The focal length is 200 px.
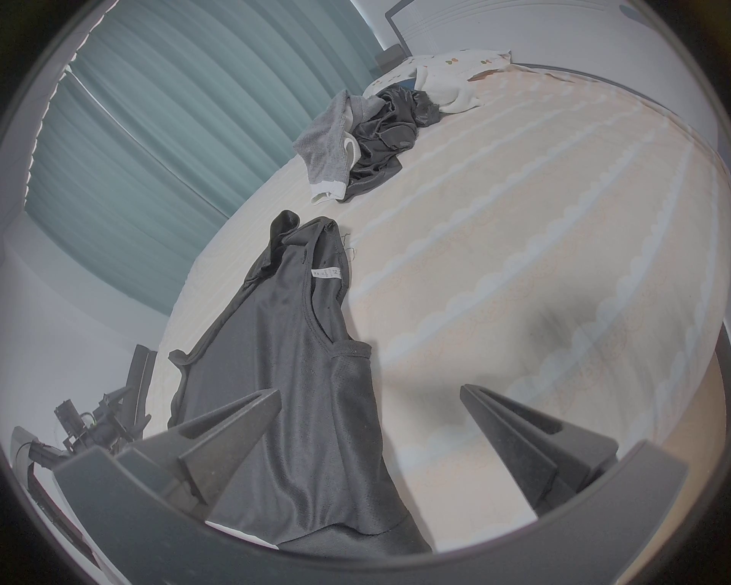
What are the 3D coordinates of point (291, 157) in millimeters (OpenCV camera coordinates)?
(-539, -996, 1230)

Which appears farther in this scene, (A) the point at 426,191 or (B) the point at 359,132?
(B) the point at 359,132

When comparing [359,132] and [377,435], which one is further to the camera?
[359,132]

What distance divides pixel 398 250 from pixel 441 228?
5.0 centimetres

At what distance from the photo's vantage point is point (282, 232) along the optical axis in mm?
311

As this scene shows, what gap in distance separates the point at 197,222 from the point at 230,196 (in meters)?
0.39

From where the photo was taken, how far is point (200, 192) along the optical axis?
45.21 inches

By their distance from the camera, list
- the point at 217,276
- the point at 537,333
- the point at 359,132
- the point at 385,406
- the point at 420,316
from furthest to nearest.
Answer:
1. the point at 217,276
2. the point at 359,132
3. the point at 420,316
4. the point at 385,406
5. the point at 537,333

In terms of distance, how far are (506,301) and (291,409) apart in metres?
0.21

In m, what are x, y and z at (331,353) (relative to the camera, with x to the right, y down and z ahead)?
(-0.027, 0.050, 0.158)

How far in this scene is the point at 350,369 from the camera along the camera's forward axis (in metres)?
0.14

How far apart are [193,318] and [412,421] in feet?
2.32

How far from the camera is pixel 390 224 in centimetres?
23.2

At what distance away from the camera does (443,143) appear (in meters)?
0.27

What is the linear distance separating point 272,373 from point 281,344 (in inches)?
1.44

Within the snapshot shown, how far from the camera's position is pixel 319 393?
0.17 metres

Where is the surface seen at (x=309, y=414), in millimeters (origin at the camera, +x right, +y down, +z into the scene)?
(-51, 112, 162)

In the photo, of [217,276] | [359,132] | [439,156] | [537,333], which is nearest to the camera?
[537,333]

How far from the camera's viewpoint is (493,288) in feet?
0.45

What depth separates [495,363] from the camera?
11.3 centimetres

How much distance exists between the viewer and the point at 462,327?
13.7 cm

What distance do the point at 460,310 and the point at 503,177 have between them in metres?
0.17

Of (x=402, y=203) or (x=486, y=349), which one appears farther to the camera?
(x=402, y=203)
